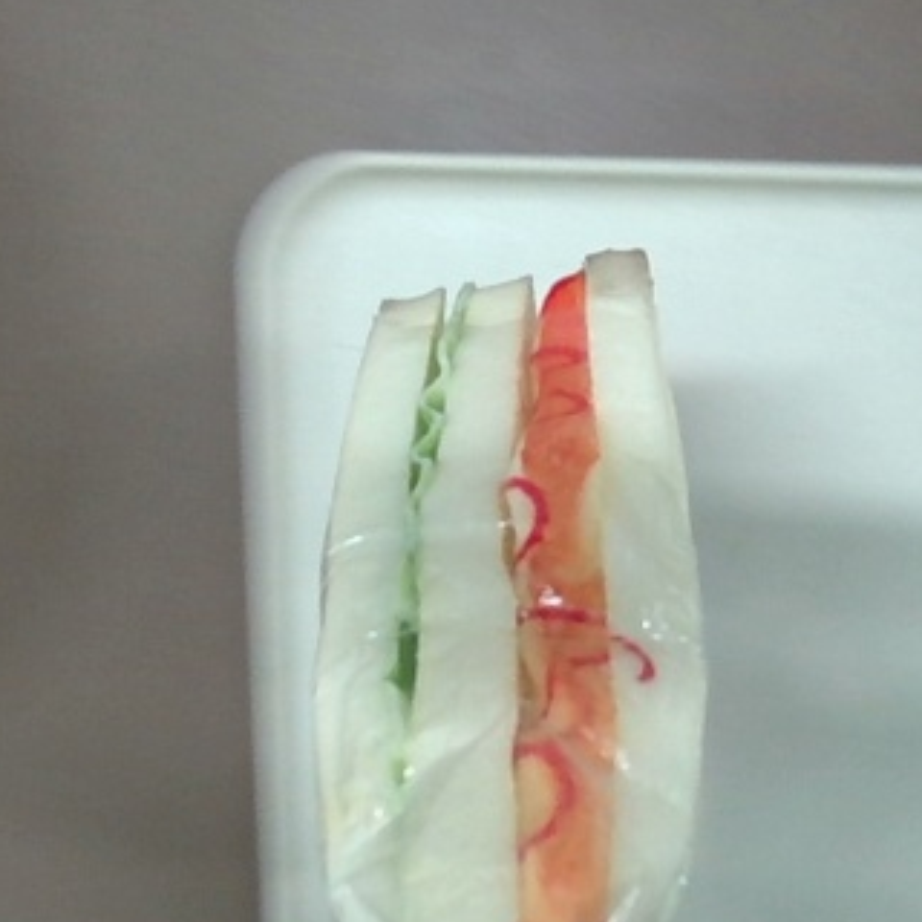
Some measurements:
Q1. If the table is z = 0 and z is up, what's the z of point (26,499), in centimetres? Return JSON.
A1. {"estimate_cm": 0.0}

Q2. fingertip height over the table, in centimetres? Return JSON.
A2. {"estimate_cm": 17.2}

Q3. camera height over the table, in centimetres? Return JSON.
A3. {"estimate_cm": 32.0}

